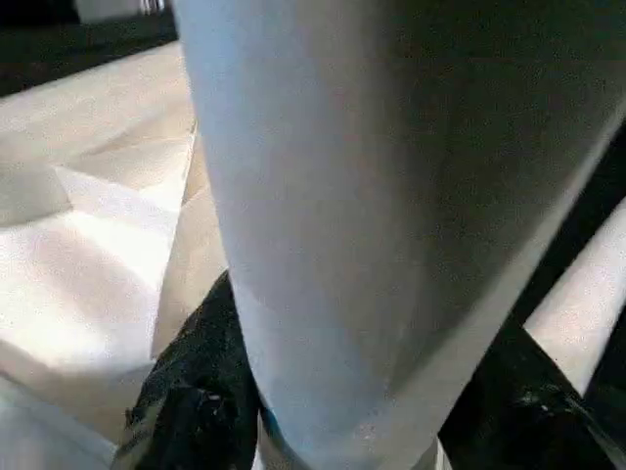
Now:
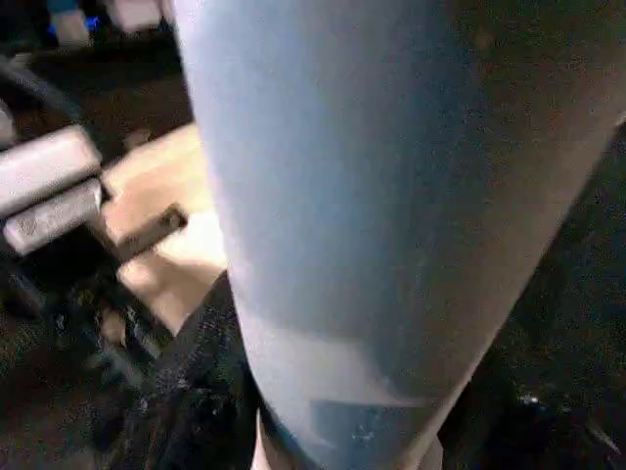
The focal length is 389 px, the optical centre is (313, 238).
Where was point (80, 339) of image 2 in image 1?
out of view
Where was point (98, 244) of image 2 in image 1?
out of view
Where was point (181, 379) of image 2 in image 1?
on the gripper
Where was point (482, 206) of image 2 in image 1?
moved
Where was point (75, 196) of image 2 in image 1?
out of view
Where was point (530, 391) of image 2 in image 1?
on the gripper
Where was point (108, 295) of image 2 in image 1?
out of view
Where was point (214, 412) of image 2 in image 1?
on the gripper
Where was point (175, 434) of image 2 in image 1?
on the gripper
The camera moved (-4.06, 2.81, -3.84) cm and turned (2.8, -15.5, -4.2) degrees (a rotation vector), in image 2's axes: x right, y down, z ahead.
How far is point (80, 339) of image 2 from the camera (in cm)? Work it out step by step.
Match in image 1: out of view, so can't triangulate
Depth ~ 19.8 cm
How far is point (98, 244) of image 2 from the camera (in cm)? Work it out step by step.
Match in image 1: out of view, so can't triangulate
Depth ~ 20.5 cm
